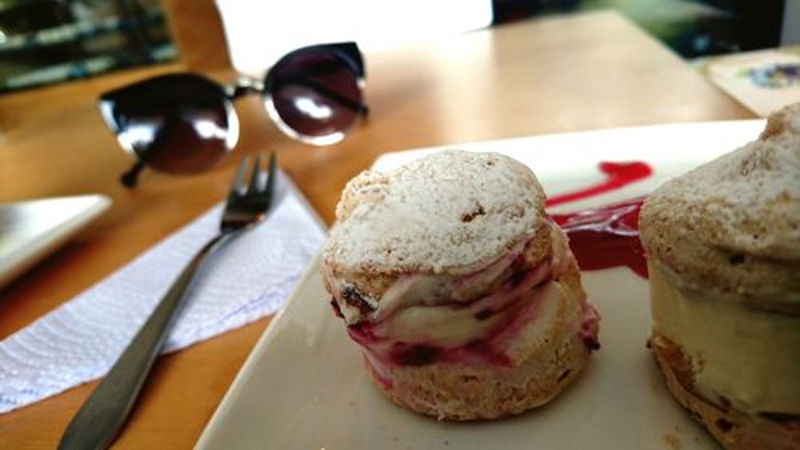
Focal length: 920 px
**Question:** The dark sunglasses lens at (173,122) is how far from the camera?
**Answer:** ~45.1cm

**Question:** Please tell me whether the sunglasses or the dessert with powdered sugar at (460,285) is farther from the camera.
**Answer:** the sunglasses

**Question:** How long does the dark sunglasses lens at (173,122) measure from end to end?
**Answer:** ~6.8cm

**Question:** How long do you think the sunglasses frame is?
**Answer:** ~12.6cm

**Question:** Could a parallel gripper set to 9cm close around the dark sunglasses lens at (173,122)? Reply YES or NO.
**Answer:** YES

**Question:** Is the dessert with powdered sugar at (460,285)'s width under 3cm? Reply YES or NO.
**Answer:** NO

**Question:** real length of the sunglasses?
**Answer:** ~12.2cm

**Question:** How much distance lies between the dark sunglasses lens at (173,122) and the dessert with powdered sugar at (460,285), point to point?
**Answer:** ~25.4cm

